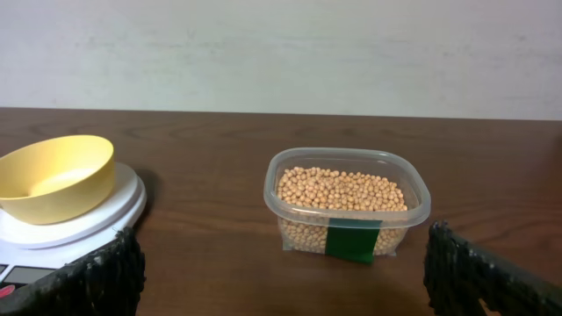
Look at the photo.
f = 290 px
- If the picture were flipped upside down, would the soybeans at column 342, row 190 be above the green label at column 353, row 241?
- no
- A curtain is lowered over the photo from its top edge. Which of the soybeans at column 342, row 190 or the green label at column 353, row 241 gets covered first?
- the soybeans
